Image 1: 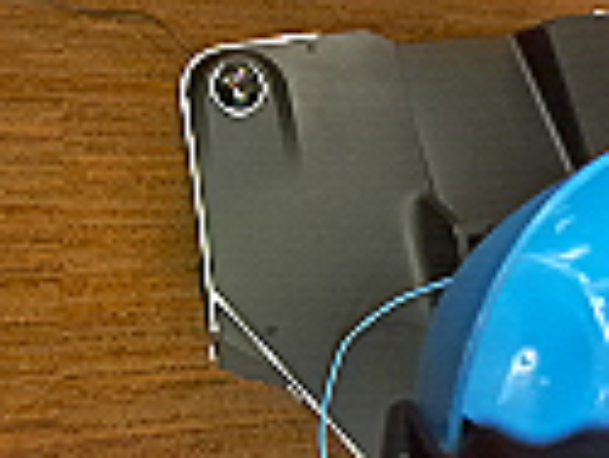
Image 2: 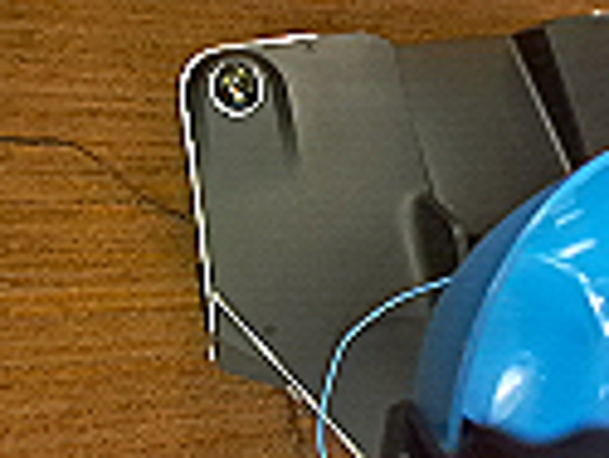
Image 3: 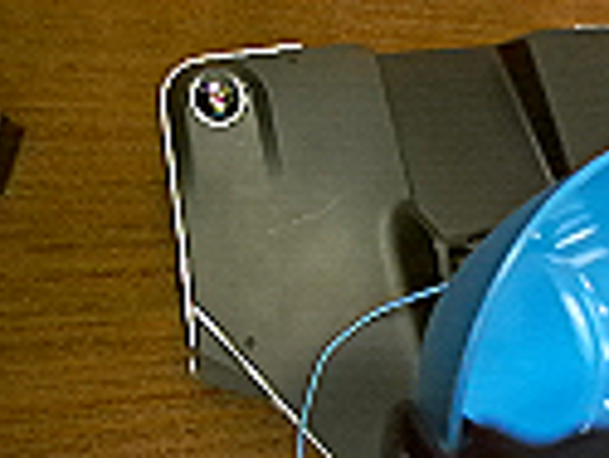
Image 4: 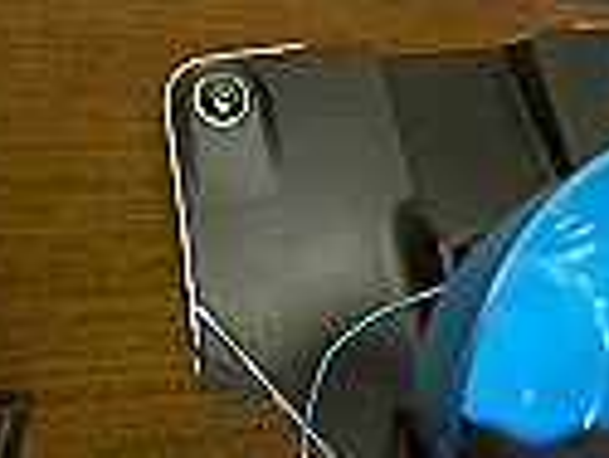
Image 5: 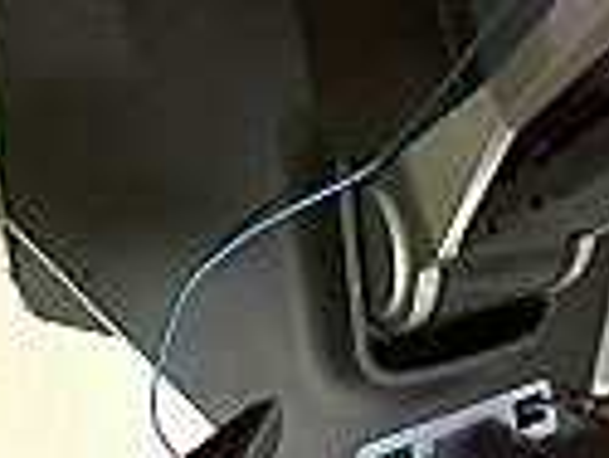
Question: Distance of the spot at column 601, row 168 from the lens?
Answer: 17.3 cm

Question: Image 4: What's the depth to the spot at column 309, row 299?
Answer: 40.6 cm

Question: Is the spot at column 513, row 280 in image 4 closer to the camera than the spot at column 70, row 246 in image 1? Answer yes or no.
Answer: Yes

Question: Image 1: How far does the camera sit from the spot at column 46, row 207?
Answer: 68.9 cm

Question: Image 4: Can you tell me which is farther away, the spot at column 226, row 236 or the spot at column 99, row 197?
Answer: The spot at column 99, row 197

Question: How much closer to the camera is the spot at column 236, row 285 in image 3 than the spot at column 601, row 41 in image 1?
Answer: 10.5 cm

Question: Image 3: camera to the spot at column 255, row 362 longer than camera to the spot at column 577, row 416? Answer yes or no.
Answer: Yes

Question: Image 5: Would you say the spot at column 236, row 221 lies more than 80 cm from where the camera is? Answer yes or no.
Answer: No

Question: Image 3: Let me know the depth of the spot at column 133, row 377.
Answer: 66.9 cm

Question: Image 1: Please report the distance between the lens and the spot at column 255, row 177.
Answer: 43.7 cm

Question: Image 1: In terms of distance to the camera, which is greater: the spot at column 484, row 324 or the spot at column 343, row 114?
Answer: The spot at column 343, row 114

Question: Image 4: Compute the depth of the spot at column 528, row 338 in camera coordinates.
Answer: 17.3 cm

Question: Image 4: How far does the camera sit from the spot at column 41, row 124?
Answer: 69.9 cm

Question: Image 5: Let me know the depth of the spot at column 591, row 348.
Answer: 45.7 cm

